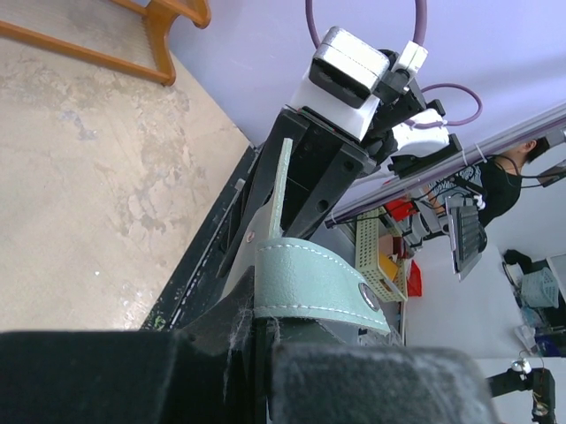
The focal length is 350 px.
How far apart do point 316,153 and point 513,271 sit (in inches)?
135.13

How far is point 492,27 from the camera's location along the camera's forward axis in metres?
0.659

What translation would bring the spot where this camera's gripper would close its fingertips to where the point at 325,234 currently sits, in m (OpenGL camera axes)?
(0.123, -0.033, -0.880)

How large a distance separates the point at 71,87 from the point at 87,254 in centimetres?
28.8

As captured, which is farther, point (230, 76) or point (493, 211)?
point (493, 211)

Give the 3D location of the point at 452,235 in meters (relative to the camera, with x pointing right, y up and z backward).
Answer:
(0.373, -0.046, -0.775)

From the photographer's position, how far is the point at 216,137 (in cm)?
81.1

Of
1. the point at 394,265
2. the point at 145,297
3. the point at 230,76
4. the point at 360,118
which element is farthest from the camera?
the point at 394,265

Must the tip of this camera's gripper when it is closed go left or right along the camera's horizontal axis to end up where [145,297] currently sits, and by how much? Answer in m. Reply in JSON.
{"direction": "left", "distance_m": 0.211}

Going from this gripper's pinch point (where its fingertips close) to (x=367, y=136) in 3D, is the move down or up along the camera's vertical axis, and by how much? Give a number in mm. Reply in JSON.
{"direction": "up", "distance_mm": 97}

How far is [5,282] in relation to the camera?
40.1 centimetres

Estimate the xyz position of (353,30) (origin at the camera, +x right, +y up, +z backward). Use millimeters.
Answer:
(139, 391, -723)

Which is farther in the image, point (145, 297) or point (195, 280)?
point (195, 280)

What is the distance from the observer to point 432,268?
11.192ft

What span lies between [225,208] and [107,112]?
287 millimetres

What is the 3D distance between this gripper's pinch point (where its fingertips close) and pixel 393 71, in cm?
14.7

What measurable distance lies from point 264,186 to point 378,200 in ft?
2.604

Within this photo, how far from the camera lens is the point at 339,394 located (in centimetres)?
3.1

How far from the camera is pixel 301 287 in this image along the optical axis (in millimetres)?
97

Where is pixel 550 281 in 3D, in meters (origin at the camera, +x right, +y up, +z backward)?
(2.186, -0.551, -2.825)

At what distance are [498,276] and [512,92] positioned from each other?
271.6cm

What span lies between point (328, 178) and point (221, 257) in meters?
0.483

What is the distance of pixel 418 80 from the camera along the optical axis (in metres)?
0.756

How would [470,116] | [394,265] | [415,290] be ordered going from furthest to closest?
[415,290], [394,265], [470,116]

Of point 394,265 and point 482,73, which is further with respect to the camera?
point 394,265

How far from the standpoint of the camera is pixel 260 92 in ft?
2.855

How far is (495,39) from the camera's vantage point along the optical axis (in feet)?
2.202
